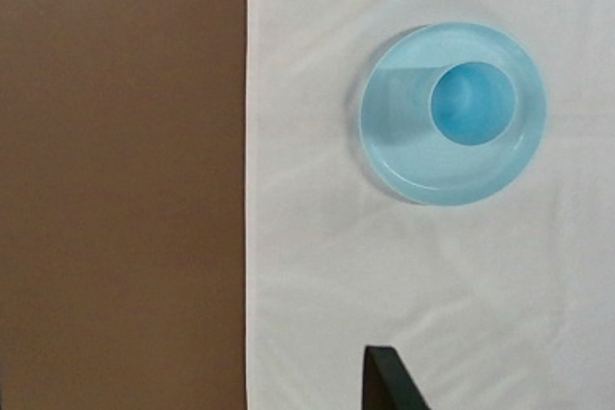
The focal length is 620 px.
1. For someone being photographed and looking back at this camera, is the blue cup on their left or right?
Left
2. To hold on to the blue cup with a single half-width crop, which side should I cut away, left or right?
Left
